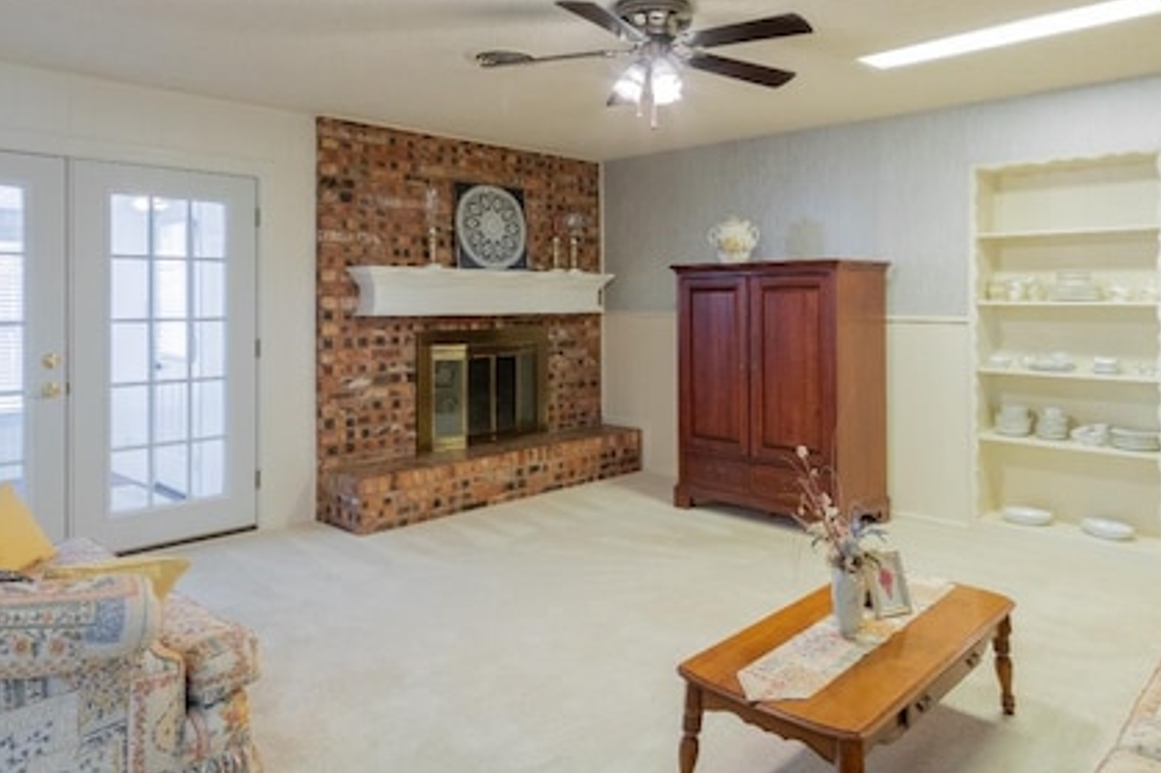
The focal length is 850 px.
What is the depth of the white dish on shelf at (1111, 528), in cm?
450.8
